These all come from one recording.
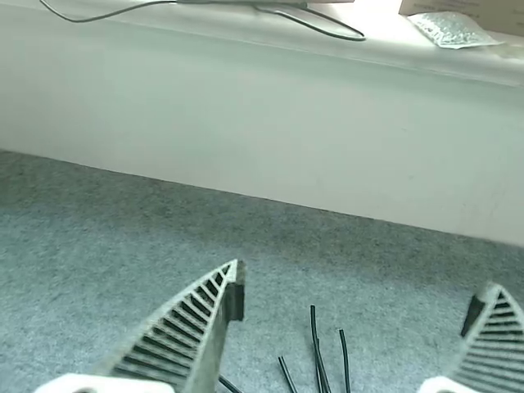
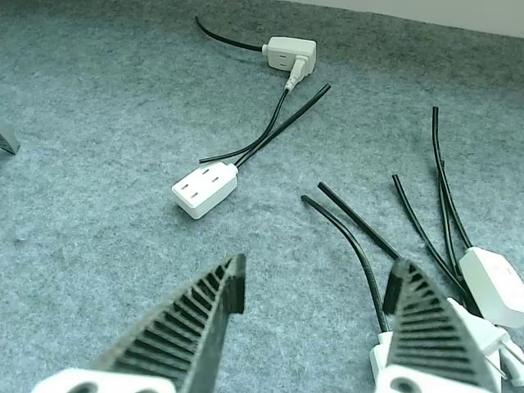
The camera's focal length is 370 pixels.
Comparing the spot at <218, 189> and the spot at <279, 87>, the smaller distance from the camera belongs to the spot at <218, 189>.
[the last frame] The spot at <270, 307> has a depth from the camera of 26.3 cm.
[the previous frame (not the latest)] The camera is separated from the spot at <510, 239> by 51.7 cm.
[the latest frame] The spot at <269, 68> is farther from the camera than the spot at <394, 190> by 9.1 cm.
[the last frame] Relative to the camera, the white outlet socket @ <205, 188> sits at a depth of 29.7 cm.
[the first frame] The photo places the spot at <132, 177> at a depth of 57.8 cm.
